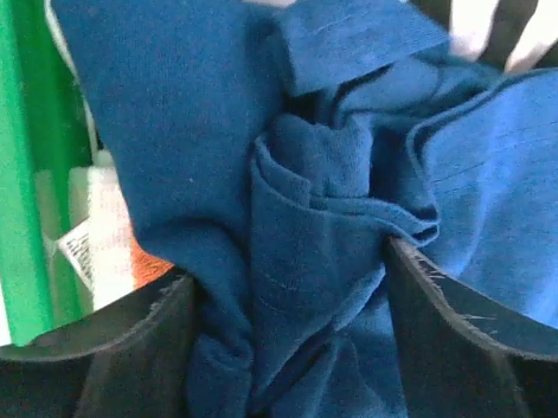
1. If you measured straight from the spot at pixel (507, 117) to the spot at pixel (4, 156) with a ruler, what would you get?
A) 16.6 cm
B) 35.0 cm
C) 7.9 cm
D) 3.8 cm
A
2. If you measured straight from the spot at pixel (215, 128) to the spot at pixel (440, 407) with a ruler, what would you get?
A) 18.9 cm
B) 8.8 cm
B
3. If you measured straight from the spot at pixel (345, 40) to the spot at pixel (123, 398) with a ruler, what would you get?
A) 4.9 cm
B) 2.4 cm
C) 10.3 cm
C
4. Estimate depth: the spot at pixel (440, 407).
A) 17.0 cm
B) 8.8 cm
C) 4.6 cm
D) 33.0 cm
B
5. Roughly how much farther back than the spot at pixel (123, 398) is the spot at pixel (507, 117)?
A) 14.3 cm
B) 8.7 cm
B
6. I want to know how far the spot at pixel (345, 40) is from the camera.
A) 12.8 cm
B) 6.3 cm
A
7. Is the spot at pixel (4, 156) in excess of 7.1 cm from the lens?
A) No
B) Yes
B
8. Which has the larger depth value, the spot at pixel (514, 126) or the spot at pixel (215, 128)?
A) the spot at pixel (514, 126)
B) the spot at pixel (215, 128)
A
